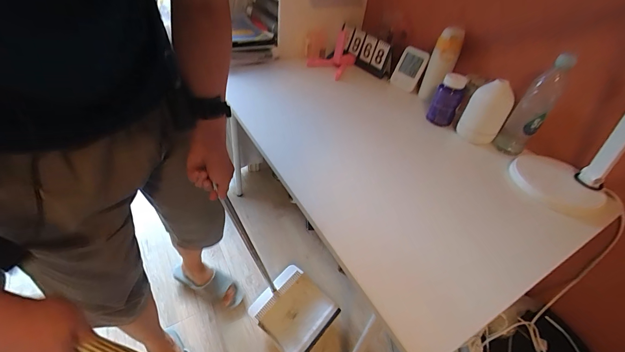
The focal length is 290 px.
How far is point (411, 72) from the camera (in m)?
0.905
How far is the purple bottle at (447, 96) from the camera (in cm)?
76.3
